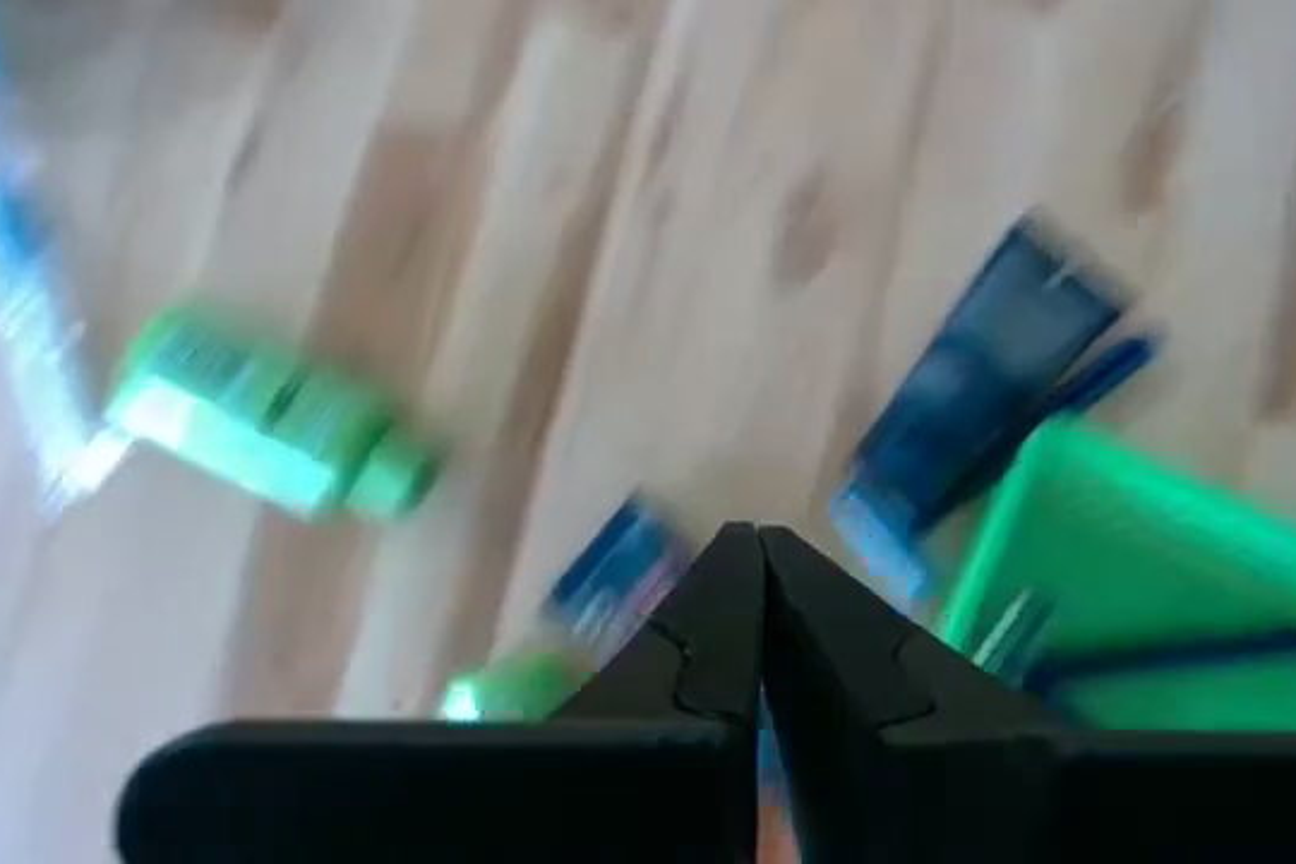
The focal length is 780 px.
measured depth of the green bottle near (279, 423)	9.3in
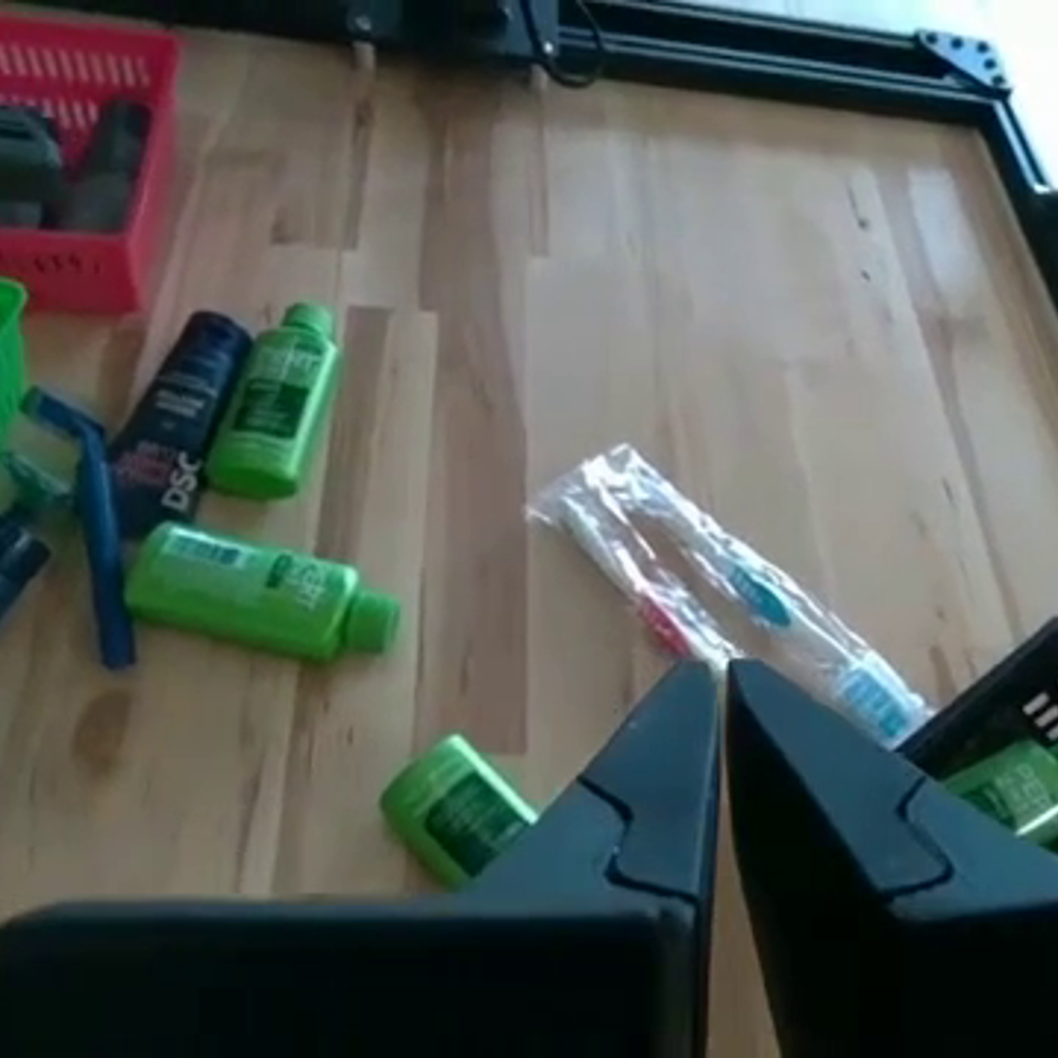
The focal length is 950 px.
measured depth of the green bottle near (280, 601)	13.9in
